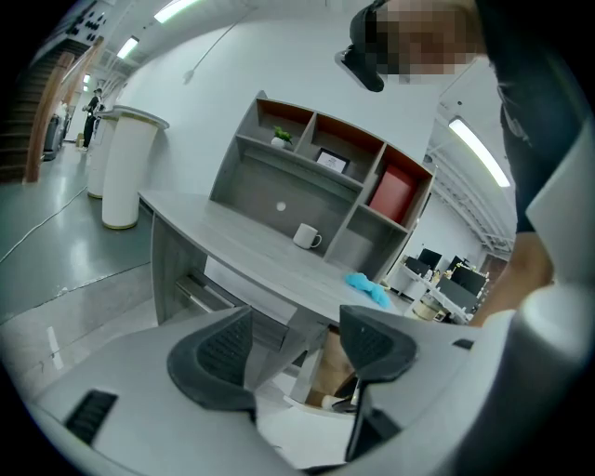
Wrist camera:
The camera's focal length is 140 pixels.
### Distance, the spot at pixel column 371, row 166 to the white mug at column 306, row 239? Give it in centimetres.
About 41.9 cm.

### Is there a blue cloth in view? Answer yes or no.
Yes

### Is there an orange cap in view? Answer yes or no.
No

